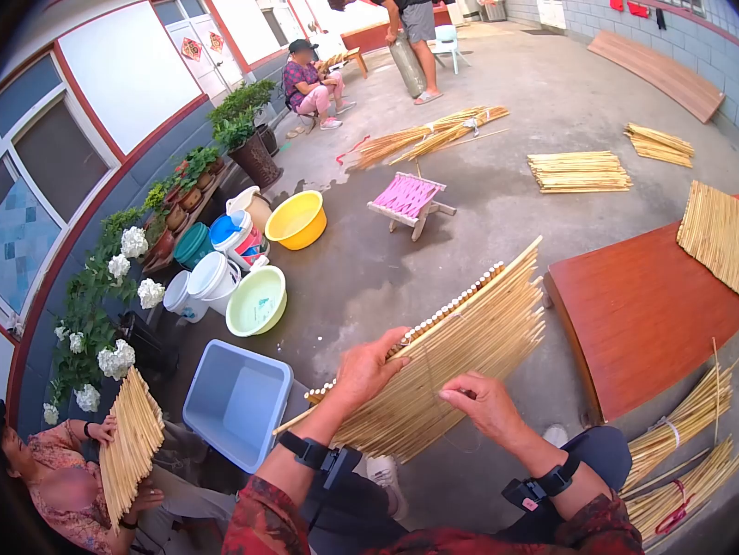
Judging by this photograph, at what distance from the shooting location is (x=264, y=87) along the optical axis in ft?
6.85

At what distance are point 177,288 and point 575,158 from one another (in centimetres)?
231.5

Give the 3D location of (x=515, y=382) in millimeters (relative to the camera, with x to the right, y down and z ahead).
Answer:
(430, 315, 721)

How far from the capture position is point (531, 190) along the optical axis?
3.539 feet

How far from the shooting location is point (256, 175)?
2.10 meters

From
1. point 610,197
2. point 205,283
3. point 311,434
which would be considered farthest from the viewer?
point 205,283

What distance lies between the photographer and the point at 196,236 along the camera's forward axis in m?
1.57

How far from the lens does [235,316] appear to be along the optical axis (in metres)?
1.30

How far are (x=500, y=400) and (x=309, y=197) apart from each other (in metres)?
1.34

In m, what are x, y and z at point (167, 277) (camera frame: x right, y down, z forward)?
(-1.719, 0.005, 1.962)

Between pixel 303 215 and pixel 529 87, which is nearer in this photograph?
pixel 303 215

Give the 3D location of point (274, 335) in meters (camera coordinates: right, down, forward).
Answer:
(-0.429, 0.259, 1.211)

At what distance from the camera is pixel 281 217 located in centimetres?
146.8

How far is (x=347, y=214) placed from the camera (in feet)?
4.77

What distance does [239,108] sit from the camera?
2058 millimetres

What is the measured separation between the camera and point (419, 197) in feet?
3.56

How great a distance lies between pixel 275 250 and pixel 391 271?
78.1 cm

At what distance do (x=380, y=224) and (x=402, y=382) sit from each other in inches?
37.60

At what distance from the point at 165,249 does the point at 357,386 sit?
6.025ft

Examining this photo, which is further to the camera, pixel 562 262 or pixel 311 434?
pixel 562 262

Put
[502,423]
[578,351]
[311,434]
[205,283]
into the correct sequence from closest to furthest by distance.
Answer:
[502,423]
[311,434]
[578,351]
[205,283]

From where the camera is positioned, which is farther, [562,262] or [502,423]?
[562,262]

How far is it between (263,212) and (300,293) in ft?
2.16
